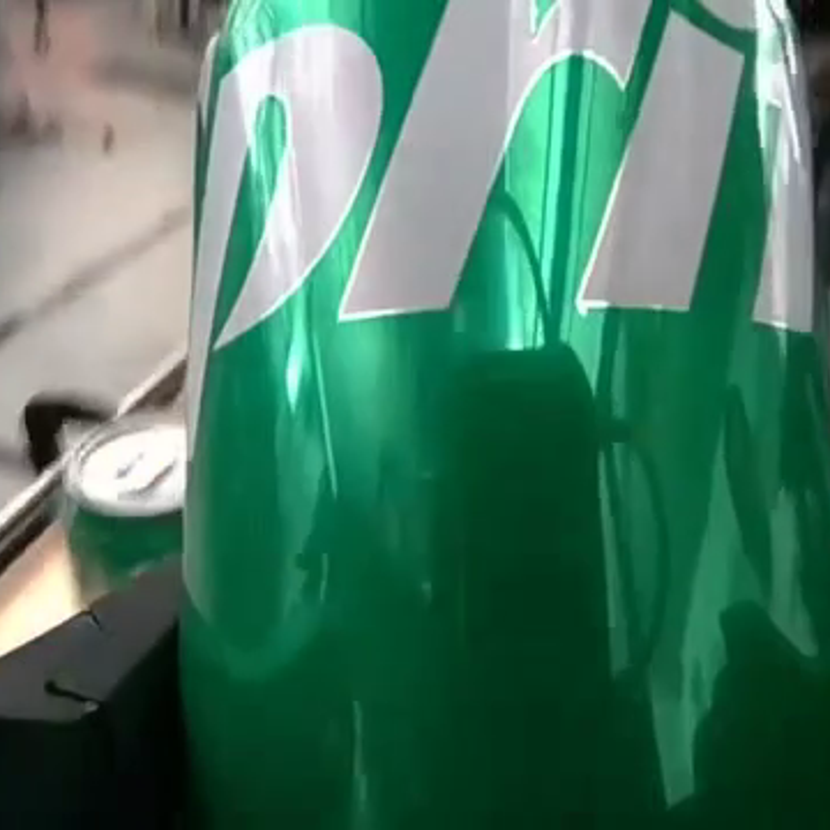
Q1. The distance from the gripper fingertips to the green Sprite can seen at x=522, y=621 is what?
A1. ~5.2 centimeters.

